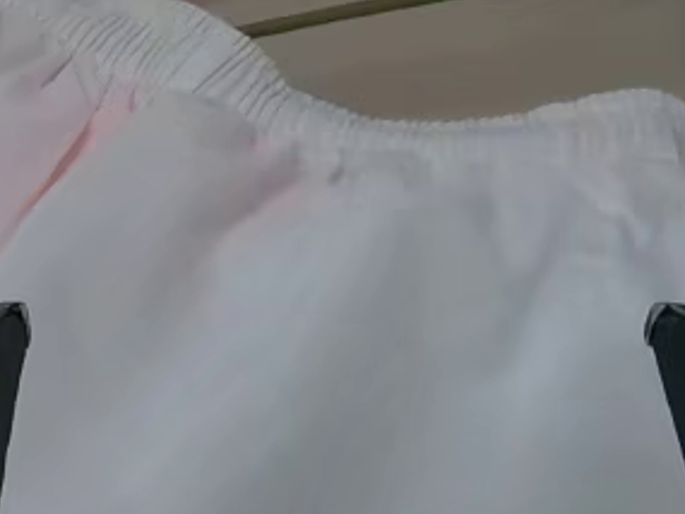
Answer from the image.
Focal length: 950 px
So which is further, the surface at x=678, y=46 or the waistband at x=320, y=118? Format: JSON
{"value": "surface at x=678, y=46"}
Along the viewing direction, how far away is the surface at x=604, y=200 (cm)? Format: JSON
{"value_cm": 23.1}
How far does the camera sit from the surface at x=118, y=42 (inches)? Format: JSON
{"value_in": 10.3}
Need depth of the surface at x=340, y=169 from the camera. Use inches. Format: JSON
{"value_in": 9.3}
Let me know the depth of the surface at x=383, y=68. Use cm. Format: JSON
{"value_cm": 29.1}
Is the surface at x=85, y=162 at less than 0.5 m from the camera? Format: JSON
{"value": true}
